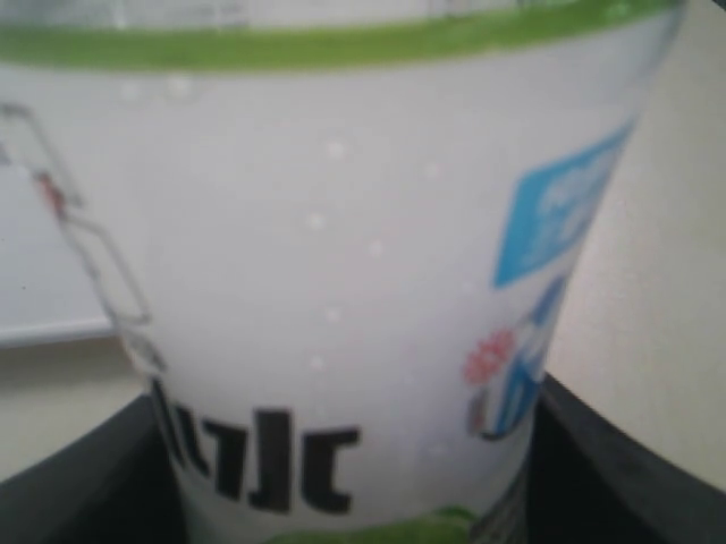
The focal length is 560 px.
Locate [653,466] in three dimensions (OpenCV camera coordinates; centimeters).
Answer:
(3.4, 2.6, 6.6)

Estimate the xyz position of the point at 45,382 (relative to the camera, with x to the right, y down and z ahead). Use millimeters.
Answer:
(-113, 49, 203)

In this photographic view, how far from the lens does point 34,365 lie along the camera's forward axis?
210 mm

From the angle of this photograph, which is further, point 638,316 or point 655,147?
point 655,147

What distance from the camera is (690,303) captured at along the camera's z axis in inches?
8.41

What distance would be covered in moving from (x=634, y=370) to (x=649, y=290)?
1.75 inches

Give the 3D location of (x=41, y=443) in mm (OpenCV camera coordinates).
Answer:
(-103, 63, 182)

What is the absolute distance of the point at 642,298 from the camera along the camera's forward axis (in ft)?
0.714

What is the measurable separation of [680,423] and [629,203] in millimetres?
128

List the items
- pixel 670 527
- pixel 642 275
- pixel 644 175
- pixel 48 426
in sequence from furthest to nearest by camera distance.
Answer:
pixel 644 175, pixel 642 275, pixel 48 426, pixel 670 527

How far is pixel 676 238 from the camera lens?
24.6cm

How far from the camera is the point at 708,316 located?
0.207 m

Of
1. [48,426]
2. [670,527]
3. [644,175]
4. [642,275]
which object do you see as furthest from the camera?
[644,175]

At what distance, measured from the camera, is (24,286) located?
246 millimetres

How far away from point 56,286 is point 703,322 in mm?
260

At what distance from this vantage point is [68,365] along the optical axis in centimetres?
20.9

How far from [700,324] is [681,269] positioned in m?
0.032

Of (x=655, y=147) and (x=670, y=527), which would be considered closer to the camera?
(x=670, y=527)

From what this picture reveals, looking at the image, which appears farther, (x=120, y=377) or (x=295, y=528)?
(x=120, y=377)

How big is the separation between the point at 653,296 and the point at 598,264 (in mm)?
25

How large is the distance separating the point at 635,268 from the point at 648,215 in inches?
1.66

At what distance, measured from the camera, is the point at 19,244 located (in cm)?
27.4

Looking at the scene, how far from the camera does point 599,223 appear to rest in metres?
0.259
